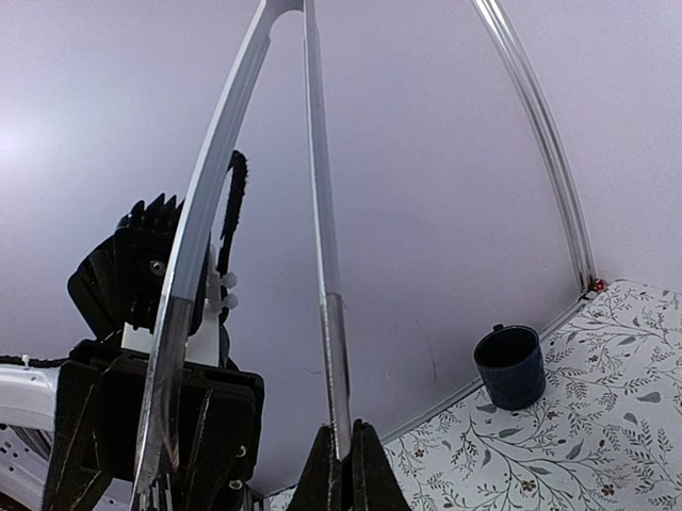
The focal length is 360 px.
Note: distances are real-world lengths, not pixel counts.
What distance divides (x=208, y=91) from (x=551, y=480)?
625mm

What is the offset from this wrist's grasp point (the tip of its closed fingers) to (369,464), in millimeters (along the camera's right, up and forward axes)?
(5, 6, -23)

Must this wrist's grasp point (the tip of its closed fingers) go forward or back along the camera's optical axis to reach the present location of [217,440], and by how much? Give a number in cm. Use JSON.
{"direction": "forward", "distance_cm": 2.6}

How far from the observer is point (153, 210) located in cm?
11.8

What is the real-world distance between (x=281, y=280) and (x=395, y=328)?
7.29 inches

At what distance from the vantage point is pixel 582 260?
1.923 ft

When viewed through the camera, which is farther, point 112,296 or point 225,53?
point 225,53

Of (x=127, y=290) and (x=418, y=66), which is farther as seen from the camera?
(x=418, y=66)

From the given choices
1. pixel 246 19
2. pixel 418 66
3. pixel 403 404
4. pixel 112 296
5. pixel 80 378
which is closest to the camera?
pixel 80 378

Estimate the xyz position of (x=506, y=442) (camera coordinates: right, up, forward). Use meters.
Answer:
(0.205, -0.236, 0.379)

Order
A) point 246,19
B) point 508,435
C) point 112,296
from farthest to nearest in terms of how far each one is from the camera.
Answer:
point 246,19, point 508,435, point 112,296

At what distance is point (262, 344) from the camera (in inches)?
19.31

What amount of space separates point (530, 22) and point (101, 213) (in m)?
0.70

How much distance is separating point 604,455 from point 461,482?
17.0 cm

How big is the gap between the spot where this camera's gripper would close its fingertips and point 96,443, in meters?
0.11

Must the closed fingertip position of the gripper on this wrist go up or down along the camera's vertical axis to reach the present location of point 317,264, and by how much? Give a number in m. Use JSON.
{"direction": "up", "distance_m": 0.037}

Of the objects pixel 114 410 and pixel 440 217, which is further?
pixel 440 217

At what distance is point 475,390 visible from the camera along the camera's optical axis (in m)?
0.50

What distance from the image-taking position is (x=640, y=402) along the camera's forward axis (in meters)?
0.30

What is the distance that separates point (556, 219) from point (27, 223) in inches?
34.19

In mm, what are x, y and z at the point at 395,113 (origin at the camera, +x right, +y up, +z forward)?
(76, 199, 487)

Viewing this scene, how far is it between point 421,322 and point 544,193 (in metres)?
0.32

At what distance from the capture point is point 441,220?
52.7 centimetres

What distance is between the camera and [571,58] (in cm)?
41.7

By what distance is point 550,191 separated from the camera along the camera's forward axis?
0.57 metres

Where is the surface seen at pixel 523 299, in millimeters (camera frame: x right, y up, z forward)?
(319, -81, 581)

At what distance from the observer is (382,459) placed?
0.238ft
